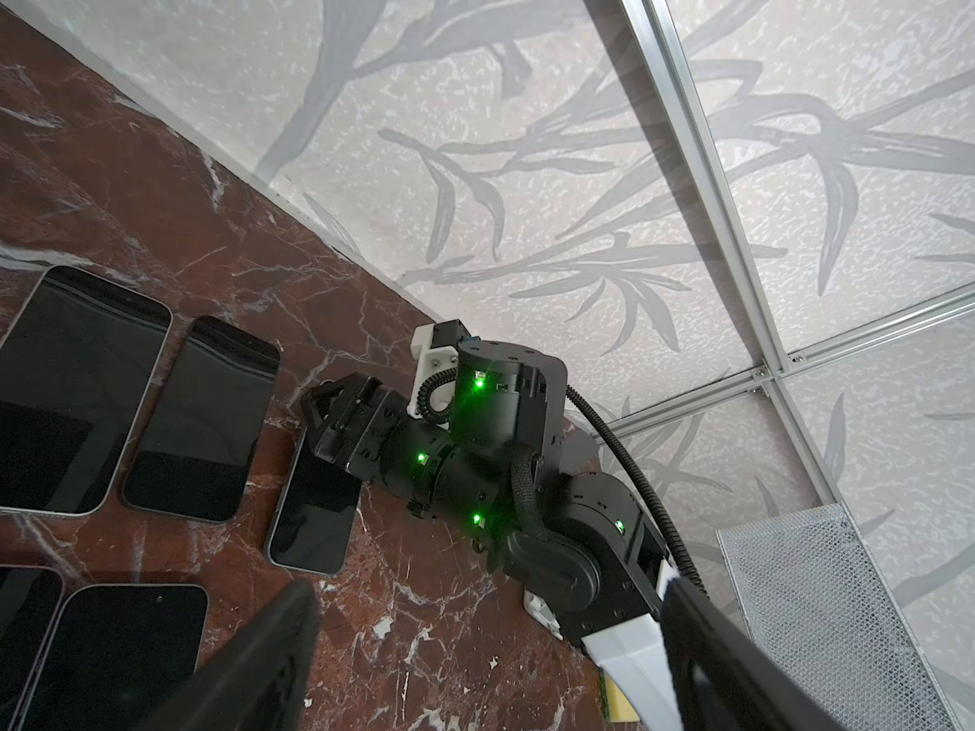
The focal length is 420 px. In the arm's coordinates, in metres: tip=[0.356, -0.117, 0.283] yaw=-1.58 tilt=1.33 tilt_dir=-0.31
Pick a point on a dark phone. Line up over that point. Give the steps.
Dark phone: at (322, 493)
Where the gripper would land: (97, 697)
Error right in the image ≈ 0.093 m
Error up in the image ≈ 0.141 m
Image right, in the arm's axes = (cos(yaw), sin(yaw)) = (cos(-1.58), sin(-1.58)) = (-0.009, -1.000)
Image up, in the arm's axes = (-sin(yaw), cos(yaw)) = (1.000, -0.009)
Move = error right * image right + error up * image up = 0.093 * (-0.009, -1.000) + 0.141 * (1.000, -0.009) = (0.140, -0.094) m
New position = tip + move = (0.356, -0.117) + (0.140, -0.094) = (0.496, -0.211) m
Distance to move = sqrt(0.140^2 + (-0.094)^2) = 0.169 m
Lined up before moving (within 0.02 m)? 0.169 >= 0.02, so no
